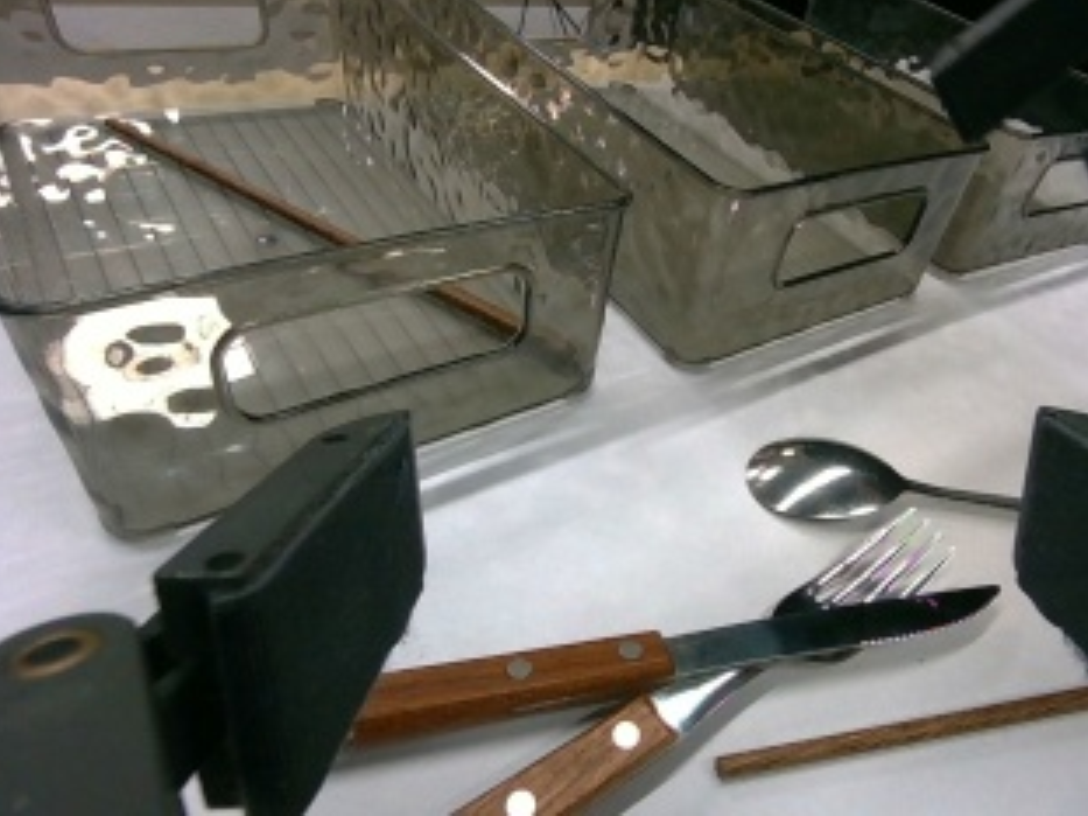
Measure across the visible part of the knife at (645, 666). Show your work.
True size ≈ 1.3 cm
Opposite edges: (640, 634), (650, 689)
Apparent size = sqrt((650 - 640)^2 + (689 - 634)^2) = 56 px
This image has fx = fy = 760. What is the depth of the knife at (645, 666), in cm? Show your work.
Depth = focal length * true size / apparent size = 760 * 1.3 / 56 = 17.6 cm
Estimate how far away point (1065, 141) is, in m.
0.35
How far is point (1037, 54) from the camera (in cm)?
19.2
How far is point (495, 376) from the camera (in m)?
0.24
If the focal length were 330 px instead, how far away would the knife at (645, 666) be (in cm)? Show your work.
Depth = focal length * true size / apparent size = 330 * 1.3 / 56 = 7.7 cm
